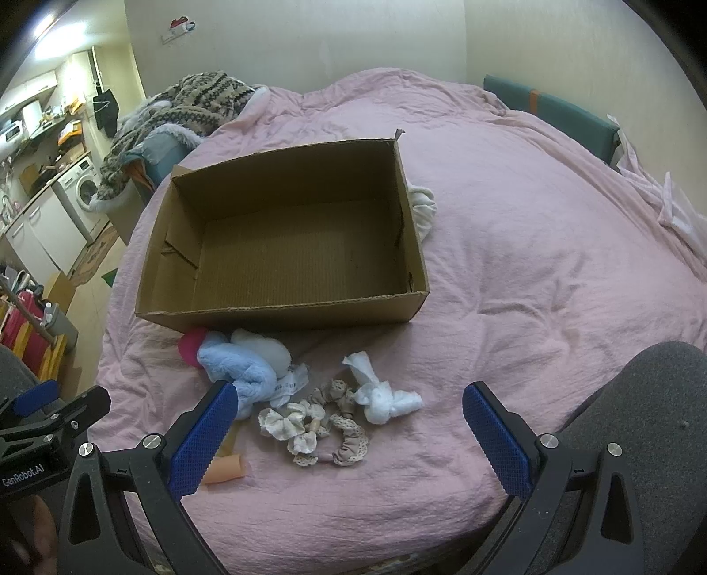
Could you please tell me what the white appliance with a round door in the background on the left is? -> It is a front-loading washing machine.
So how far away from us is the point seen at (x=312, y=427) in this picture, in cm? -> ~20 cm
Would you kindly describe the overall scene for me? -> An open, empty cardboard box sits on a bed with a pink cover, with a few soft items lying in front of it. A gripper with two dark jaws and blue pads reaches in from the bottom of the view. In the background on the left, there is a kitchen area with a washing machine.
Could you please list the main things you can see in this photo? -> I can see an open cardboard box, small cloth items, a pink bed cover, a patterned blanket, a washing machine and a gripper with blue pads.
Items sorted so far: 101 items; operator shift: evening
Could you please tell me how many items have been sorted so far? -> 101 items
